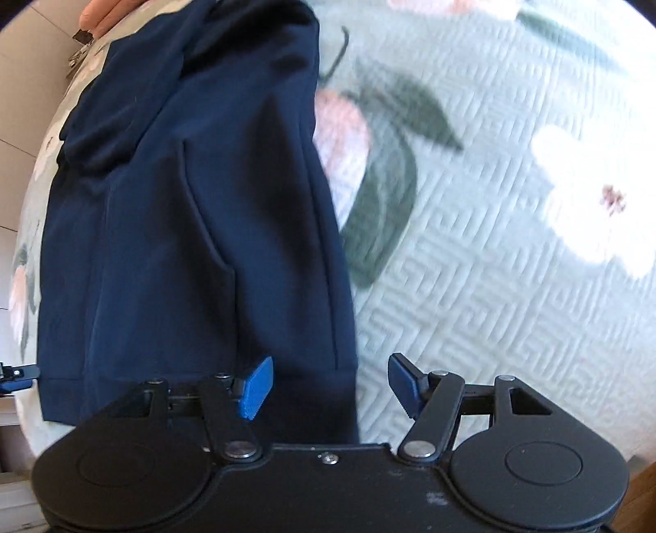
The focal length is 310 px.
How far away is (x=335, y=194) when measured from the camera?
0.172 m

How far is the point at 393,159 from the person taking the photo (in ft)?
0.546

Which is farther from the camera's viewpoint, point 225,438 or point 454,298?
point 454,298

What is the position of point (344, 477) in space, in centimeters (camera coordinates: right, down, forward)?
(0.3, 3.6, 4.9)

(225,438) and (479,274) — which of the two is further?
(479,274)

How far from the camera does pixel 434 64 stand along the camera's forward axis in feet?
0.567

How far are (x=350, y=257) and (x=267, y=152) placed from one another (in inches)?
3.82

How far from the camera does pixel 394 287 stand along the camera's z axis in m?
0.153

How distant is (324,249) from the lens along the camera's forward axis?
6.63 inches

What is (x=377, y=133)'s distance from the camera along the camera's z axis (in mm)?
172

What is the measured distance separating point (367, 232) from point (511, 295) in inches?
3.29

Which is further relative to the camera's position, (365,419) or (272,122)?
(272,122)

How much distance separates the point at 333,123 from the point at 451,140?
0.254ft

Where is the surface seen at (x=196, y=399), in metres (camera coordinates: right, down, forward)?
(-0.040, 0.034, 0.080)

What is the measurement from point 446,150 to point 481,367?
12.3 cm

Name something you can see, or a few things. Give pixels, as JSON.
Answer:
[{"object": "sweatshirt", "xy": [184, 213]}, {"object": "pink pillow", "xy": [102, 12]}]

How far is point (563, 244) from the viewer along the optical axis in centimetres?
13.3

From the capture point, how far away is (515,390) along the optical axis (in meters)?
0.077
